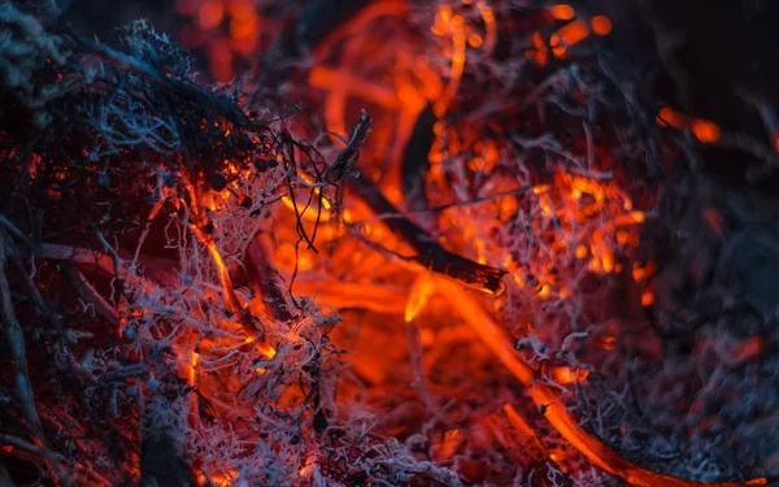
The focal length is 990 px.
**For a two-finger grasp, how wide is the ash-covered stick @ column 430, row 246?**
Roughly 1.4 centimetres

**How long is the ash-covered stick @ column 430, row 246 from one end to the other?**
Roughly 9.0 centimetres

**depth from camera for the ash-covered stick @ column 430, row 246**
Roughly 48.8 centimetres

